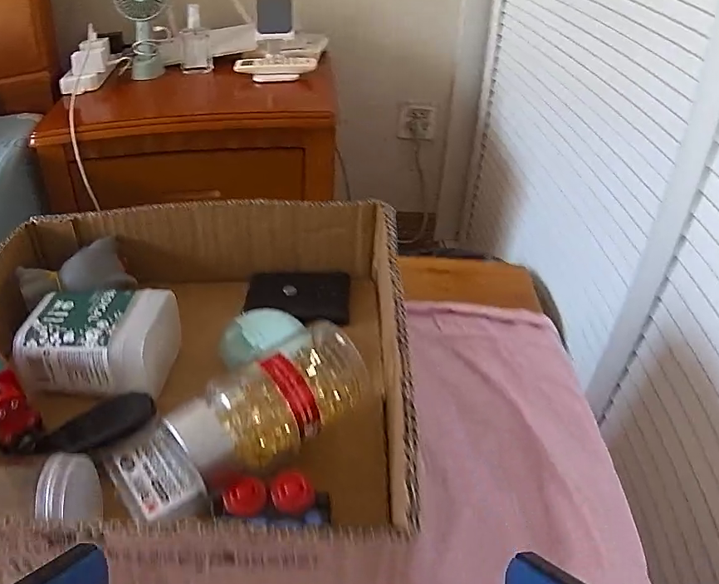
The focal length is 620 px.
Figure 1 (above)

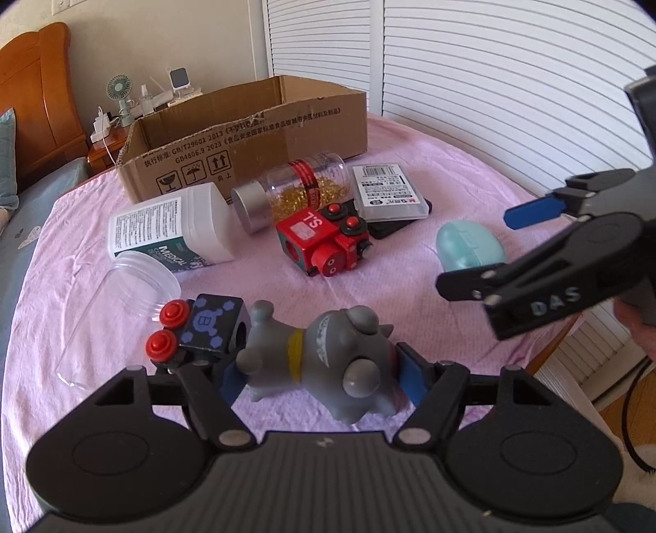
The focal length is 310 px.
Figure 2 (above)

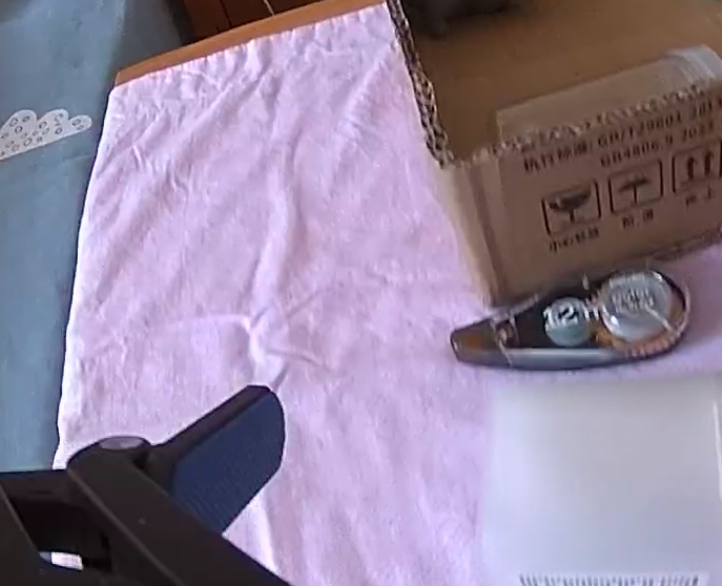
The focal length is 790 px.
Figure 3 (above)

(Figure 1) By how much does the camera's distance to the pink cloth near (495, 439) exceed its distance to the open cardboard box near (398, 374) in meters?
0.069 m
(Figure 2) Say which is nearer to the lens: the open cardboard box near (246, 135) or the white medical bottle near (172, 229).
The white medical bottle
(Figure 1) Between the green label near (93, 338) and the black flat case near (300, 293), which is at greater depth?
The black flat case
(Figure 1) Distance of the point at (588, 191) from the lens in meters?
0.823 m
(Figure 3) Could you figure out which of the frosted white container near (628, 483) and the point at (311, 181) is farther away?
The point at (311, 181)
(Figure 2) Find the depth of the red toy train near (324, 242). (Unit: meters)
0.196 m
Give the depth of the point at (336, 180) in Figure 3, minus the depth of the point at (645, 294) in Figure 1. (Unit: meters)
-0.229 m
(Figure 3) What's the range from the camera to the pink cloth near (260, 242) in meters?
0.361 m
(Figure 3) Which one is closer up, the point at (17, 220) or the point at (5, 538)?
The point at (5, 538)
